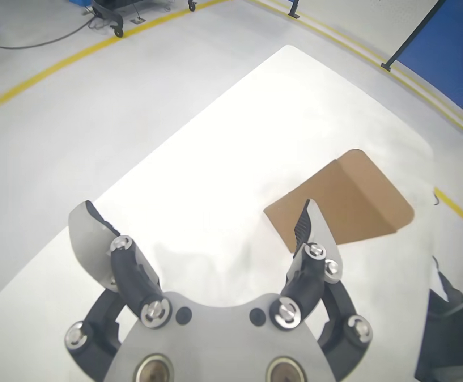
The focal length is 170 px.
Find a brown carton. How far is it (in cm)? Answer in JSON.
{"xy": [359, 208], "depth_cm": 15.0}
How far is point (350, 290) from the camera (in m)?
0.275
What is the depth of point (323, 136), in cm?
40.6
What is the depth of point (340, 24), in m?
2.002
